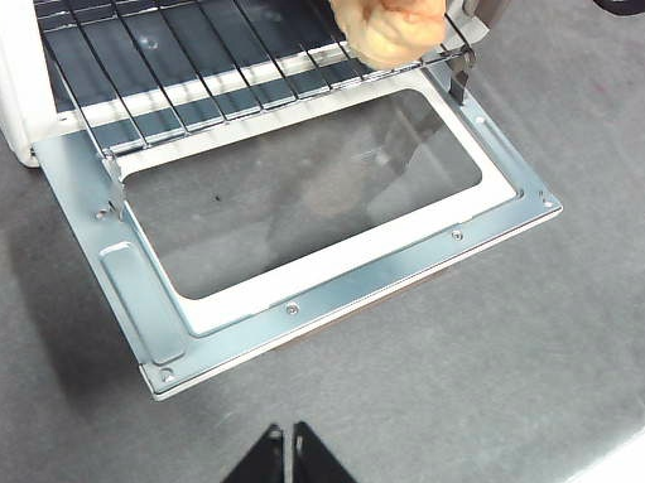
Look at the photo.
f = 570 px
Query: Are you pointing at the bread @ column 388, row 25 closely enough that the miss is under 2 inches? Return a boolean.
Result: false
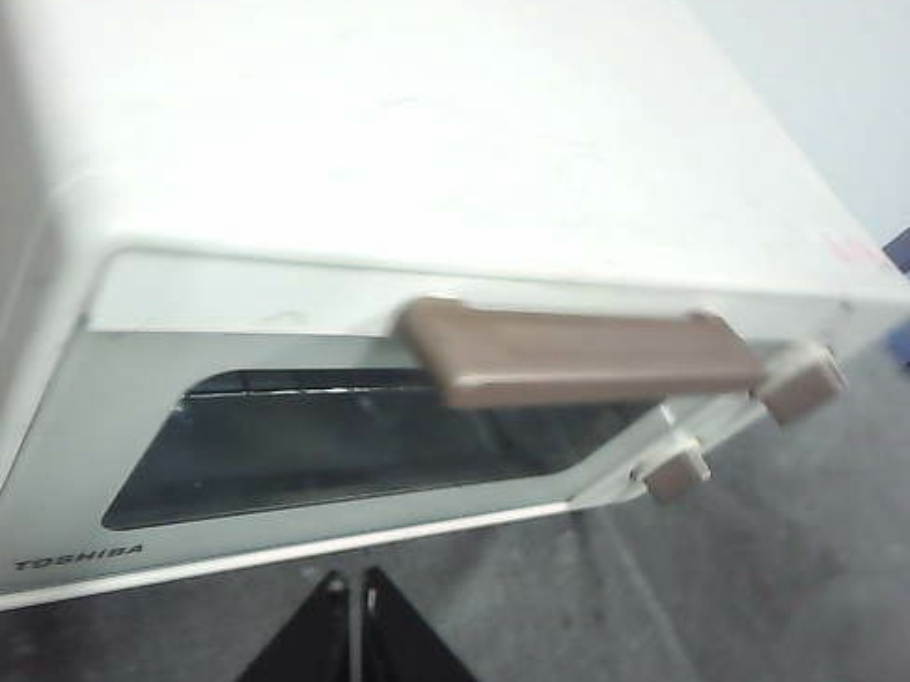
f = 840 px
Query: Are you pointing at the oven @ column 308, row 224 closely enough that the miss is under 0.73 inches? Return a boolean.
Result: false
